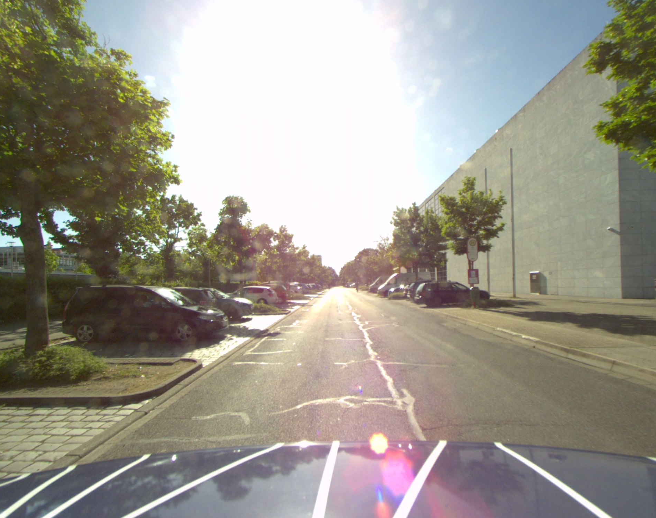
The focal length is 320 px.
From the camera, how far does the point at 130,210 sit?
668 cm

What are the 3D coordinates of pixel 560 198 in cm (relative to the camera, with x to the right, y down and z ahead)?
(1622, -415, 2188)

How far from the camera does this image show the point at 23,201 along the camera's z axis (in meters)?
5.37

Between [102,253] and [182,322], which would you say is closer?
[182,322]

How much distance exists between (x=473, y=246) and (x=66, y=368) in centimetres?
1560

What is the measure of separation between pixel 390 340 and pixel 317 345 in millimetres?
2120

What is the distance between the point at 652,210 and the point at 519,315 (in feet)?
39.2

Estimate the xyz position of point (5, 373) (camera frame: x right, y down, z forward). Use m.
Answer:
(-4.85, 1.74, 4.78)

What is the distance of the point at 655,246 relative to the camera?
665 inches

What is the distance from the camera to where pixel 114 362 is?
7.01m

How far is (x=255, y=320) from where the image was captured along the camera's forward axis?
14.6m

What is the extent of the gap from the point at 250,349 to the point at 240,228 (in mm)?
8862

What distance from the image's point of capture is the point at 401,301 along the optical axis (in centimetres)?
2513

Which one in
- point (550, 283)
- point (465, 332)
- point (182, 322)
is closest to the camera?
point (182, 322)

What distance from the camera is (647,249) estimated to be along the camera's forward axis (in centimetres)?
1689

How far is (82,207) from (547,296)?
85.7ft

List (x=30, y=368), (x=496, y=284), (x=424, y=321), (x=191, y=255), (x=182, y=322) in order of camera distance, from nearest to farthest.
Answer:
(x=30, y=368) → (x=182, y=322) → (x=424, y=321) → (x=191, y=255) → (x=496, y=284)

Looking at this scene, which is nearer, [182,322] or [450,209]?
[182,322]

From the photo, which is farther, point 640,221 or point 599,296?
point 599,296

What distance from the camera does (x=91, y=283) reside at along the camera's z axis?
16.2 meters

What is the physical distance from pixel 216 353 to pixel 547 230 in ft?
81.9

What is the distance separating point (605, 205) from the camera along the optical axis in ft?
59.4

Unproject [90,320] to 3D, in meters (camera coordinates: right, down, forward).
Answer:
(-6.34, 1.67, 8.54)
